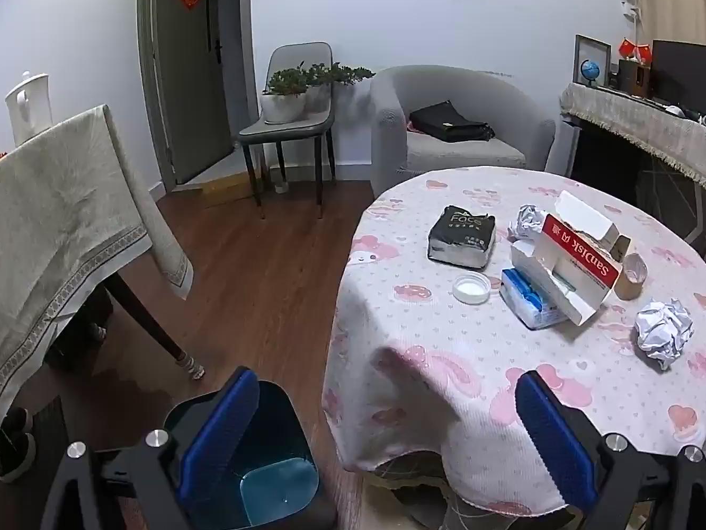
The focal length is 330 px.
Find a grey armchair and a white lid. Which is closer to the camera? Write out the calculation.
Grey armchair: at (403, 154), depth ≈ 109.6 cm
White lid: at (471, 288), depth ≈ 25.8 cm
Comparison: 25.8 < 109.6
Closer: white lid
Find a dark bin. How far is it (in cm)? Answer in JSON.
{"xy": [270, 496], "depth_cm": 52.8}
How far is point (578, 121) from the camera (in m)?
1.317
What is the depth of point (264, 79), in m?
1.470
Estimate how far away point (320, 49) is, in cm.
132.9
